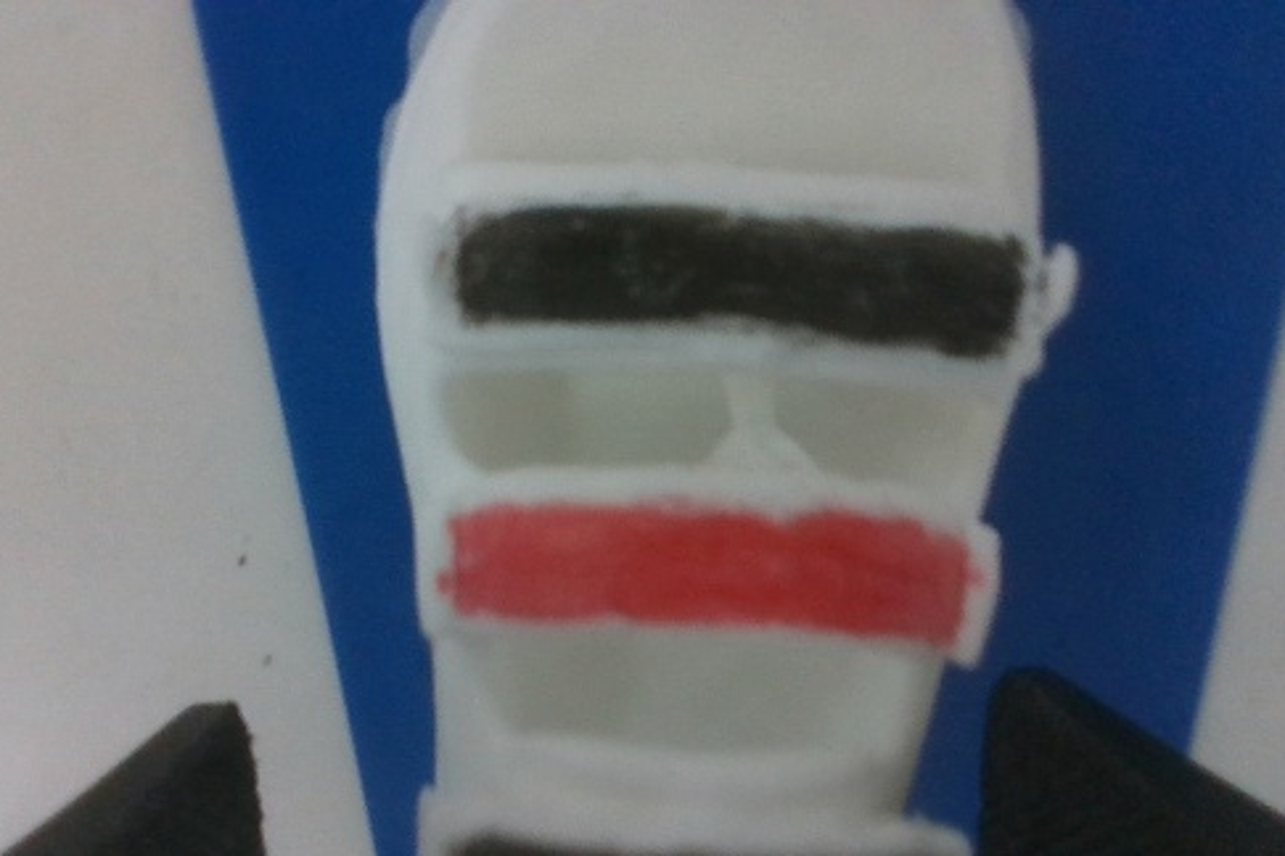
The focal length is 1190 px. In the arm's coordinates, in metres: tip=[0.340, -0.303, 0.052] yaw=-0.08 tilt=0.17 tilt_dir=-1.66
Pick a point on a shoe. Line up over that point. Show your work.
Shoe: pixel (715, 571)
Spot straight below the gripper: (638, 658)
Offset right in the image ~ 0.005 m
Offset up in the image ~ 0.037 m
Image right, in the arm's axes = (cos(yaw), sin(yaw)) = (cos(-0.08), sin(-0.08)) = (0.997, -0.080)
Image up, in the arm's axes = (-sin(yaw), cos(yaw)) = (0.080, 0.997)
Move = offset right * image right + offset up * image up = 0.005 * (0.997, -0.080) + 0.037 * (0.080, 0.997) = (0.008, 0.036) m
Target = tip + move = (0.340, -0.303) + (0.008, 0.036) = (0.348, -0.267) m
Length of the move = sqrt(0.008**2 + 0.036**2) = 0.037 m
Already lined up (within 0.02 m)? 0.037 >= 0.02, so no
